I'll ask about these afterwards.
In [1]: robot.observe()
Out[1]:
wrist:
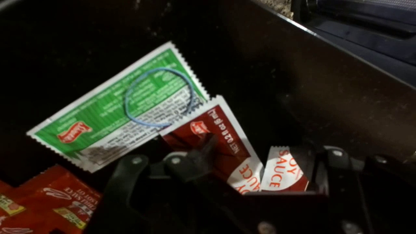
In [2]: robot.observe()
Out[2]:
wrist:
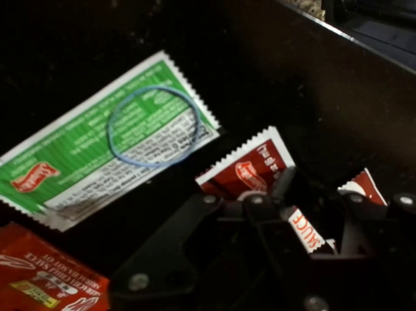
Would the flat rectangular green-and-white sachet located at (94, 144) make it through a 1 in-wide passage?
nope
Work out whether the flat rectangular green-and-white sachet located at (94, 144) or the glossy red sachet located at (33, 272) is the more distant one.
glossy red sachet
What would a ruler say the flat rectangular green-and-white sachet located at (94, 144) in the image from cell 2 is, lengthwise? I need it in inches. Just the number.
3.7
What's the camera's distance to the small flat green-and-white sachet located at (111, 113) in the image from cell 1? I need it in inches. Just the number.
5.3
